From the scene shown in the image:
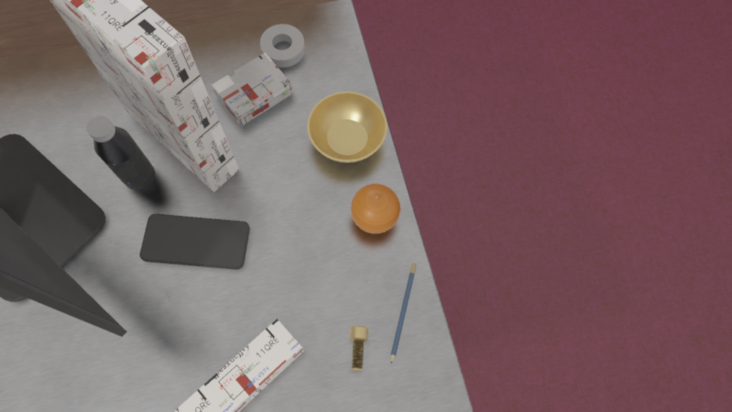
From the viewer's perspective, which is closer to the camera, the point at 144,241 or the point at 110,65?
the point at 110,65

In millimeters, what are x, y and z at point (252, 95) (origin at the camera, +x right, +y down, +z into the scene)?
(-171, -167, 858)

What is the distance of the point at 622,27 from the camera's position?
7.010ft

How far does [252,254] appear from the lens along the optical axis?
79.7 cm

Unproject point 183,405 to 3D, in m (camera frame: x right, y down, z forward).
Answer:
(-0.220, 0.241, 0.685)

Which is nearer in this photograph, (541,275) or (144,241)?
(144,241)

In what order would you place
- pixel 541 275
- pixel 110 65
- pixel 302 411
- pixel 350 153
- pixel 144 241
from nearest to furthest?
pixel 110 65 < pixel 302 411 < pixel 144 241 < pixel 350 153 < pixel 541 275

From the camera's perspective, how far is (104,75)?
76.7 centimetres

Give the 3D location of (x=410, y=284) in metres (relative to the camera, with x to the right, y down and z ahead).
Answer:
(0.061, 0.107, 0.782)

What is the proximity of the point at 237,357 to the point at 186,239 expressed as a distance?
0.618 ft

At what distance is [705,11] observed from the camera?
2177 millimetres

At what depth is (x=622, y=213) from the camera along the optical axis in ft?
6.098

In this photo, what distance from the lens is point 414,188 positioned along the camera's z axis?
6.132 ft

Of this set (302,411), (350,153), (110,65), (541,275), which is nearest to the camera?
(110,65)

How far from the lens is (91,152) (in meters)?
0.847

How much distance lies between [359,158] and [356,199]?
0.069m

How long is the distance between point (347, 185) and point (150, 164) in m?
0.286

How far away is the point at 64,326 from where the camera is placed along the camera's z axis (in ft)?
2.472

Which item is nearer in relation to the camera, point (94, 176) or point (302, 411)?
point (302, 411)

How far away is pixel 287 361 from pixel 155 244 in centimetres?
25.1

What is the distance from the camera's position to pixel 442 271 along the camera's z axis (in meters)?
1.768

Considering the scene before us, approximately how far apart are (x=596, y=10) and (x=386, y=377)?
191.8cm

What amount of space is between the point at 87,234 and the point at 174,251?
0.124 meters
